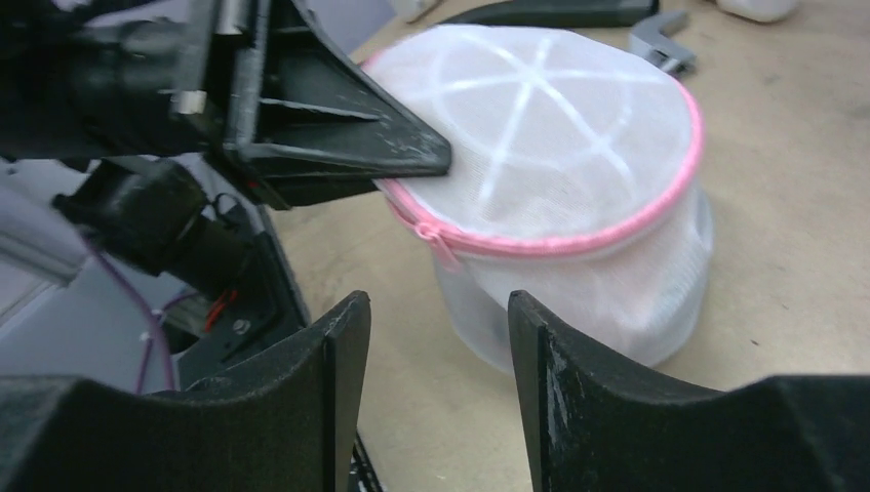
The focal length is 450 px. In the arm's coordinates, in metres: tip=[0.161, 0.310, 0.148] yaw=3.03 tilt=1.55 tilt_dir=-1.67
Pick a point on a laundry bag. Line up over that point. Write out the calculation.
Laundry bag: at (563, 215)
Where the gripper would land: (554, 415)
Error right in the picture ≈ 0.043 m
Error up in the picture ≈ 0.038 m
Picture right, in the arm's axes = (cos(yaw), sin(yaw)) = (cos(3.03), sin(3.03)) = (-0.994, 0.111)
Picture up, in the arm's axes = (-sin(yaw), cos(yaw)) = (-0.111, -0.994)
Move = error right × picture right + error up × picture up = 0.043 × (-0.994, 0.111) + 0.038 × (-0.111, -0.994) = (-0.047, -0.033) m
Target = tip + move = (0.161, 0.310) + (-0.047, -0.033) = (0.114, 0.277) m
Length of the move = √((-0.047)² + (-0.033)²) = 0.057 m
Lined up before moving (within 0.02 m)? 0.057 ≥ 0.02, so no
